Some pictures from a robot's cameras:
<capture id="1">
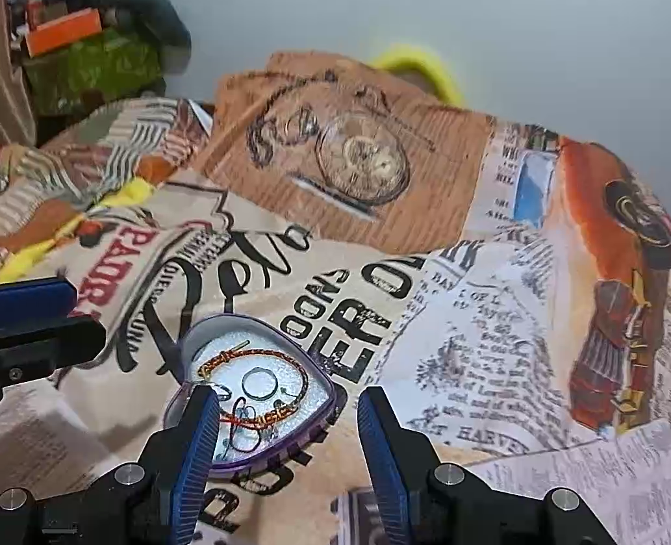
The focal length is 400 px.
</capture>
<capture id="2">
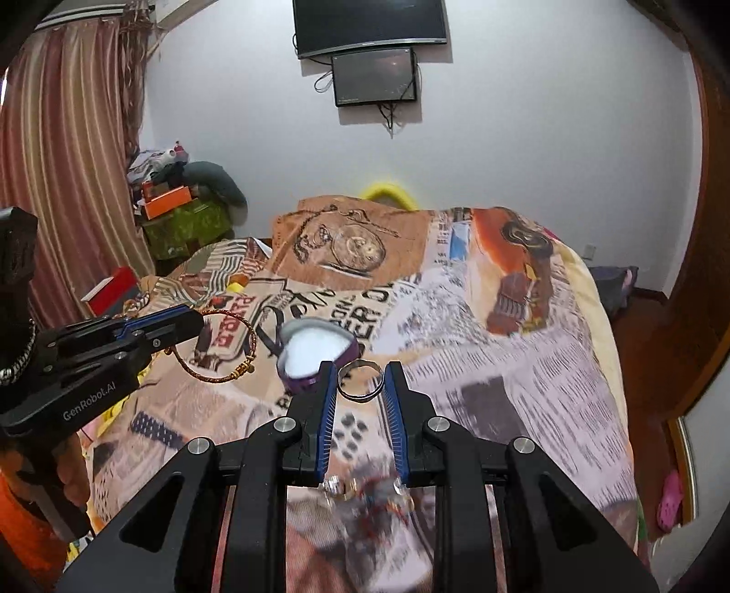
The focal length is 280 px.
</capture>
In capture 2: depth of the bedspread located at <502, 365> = 284 mm
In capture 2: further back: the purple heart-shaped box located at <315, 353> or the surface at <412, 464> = The purple heart-shaped box located at <315, 353>
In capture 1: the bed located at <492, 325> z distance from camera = 296 mm
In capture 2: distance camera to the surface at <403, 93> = 1010 mm
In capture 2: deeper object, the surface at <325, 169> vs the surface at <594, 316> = The surface at <325, 169>
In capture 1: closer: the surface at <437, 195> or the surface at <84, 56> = The surface at <437, 195>
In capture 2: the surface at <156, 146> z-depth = 1510 mm
